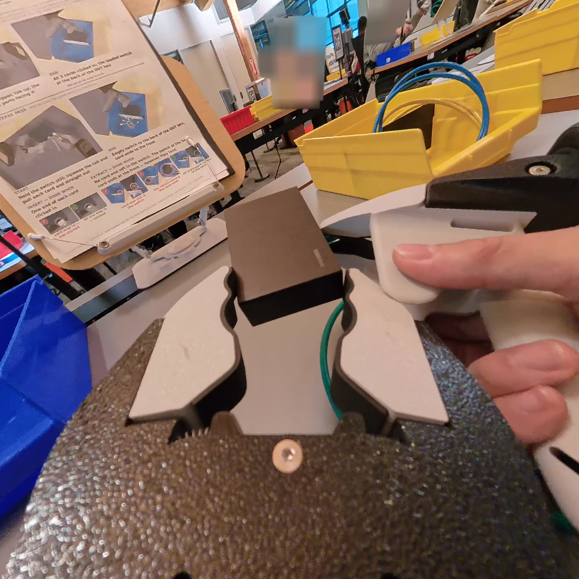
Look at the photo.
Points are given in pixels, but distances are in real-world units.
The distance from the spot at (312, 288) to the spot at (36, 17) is 588 mm.
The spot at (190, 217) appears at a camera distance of 2760 mm.
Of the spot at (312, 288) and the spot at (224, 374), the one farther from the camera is the spot at (312, 288).
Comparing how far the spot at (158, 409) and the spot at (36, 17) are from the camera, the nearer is the spot at (158, 409).
